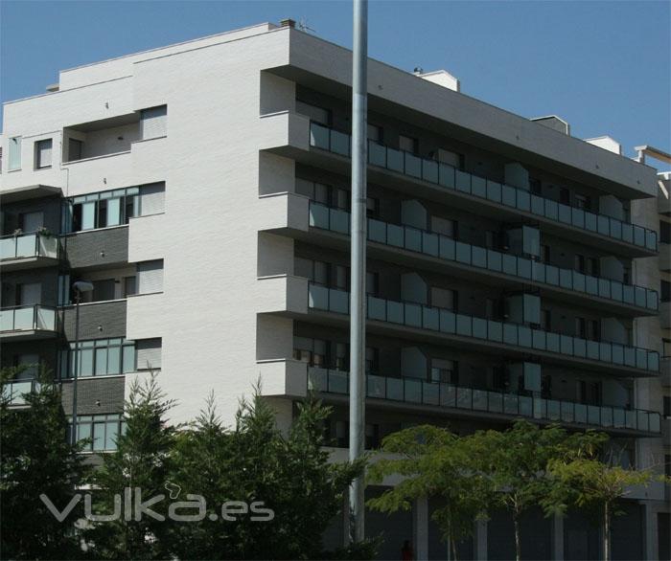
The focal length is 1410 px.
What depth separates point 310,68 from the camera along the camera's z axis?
49.5 metres

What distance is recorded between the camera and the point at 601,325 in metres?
66.2

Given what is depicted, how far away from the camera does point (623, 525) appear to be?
6588cm

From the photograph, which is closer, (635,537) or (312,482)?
(312,482)

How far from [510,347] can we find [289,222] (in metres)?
13.9

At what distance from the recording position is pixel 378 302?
169 feet

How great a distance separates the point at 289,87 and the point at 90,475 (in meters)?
25.5

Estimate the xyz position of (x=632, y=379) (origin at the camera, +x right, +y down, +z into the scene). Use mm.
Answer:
(14257, 4768, 67625)

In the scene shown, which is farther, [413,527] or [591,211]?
[591,211]

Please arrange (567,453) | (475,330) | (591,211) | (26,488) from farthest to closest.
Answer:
(591,211) → (475,330) → (567,453) → (26,488)

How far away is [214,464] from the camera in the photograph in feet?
88.6

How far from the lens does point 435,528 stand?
54.4 meters

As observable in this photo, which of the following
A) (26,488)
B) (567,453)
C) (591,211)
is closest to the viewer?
(26,488)

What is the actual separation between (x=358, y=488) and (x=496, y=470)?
2196 cm

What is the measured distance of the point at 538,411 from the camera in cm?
5841

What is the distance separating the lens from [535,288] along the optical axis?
199 feet

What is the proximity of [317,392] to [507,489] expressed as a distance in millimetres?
9491

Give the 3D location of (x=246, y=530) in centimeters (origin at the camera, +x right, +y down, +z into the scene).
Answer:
(-168, 475, 2667)

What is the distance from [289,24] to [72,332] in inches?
557

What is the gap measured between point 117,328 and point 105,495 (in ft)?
84.5

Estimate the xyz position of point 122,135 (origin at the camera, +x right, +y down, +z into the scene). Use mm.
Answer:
(-8213, -5592, 54188)

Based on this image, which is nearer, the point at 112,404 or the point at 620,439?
the point at 112,404

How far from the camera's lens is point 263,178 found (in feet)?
160
